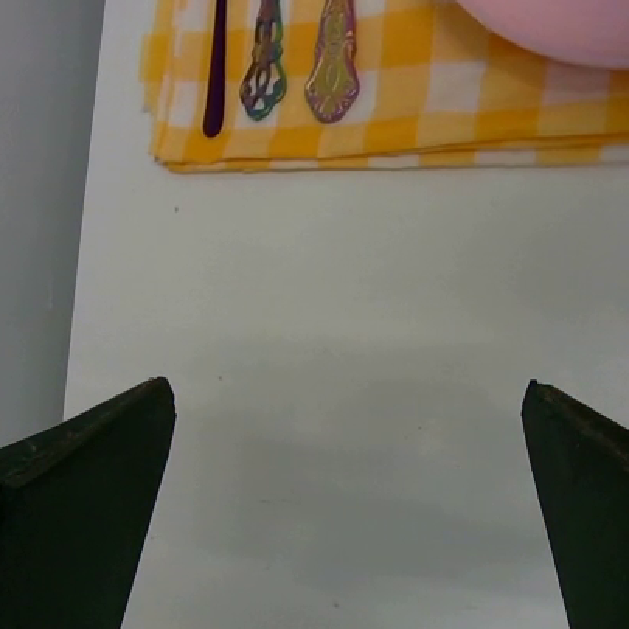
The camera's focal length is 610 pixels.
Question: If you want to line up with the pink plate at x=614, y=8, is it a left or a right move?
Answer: right

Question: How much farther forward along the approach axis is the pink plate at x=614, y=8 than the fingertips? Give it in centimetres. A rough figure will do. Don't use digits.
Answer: sixteen centimetres

